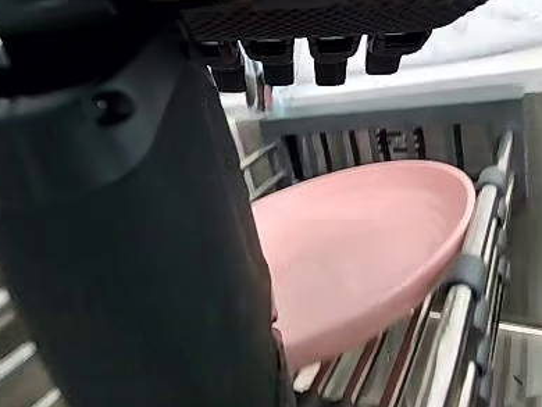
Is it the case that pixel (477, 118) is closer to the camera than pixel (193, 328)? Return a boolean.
False
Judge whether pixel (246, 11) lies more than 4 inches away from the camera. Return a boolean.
False
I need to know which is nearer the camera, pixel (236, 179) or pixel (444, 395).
Pixel (236, 179)
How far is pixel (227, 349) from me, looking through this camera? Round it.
About 3 inches
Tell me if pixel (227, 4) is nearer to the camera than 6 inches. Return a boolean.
True
